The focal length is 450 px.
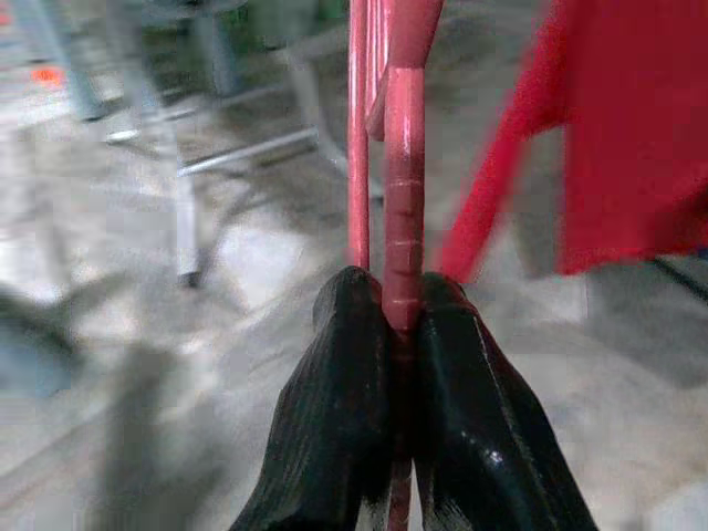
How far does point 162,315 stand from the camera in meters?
0.910

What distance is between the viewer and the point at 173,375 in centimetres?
83.9

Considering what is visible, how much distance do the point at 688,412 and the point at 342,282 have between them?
1.021m

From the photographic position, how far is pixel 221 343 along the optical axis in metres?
0.874

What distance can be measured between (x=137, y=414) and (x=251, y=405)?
20.6cm

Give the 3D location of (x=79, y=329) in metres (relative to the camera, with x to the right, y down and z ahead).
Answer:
(-0.549, 0.138, 0.895)

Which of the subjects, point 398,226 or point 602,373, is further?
point 602,373

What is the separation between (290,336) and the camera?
2.897 ft

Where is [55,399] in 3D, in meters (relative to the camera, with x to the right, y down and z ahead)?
(-0.543, 0.255, 0.816)

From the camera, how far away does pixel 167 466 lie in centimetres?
75.9

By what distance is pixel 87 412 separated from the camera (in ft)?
2.657

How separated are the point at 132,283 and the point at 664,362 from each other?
110.3 centimetres

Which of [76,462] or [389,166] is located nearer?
[389,166]

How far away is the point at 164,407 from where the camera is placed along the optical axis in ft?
2.653

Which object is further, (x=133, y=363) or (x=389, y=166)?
(x=133, y=363)

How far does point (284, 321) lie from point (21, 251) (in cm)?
63.4

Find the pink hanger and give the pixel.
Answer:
(401, 166)

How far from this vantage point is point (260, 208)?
109.1 centimetres
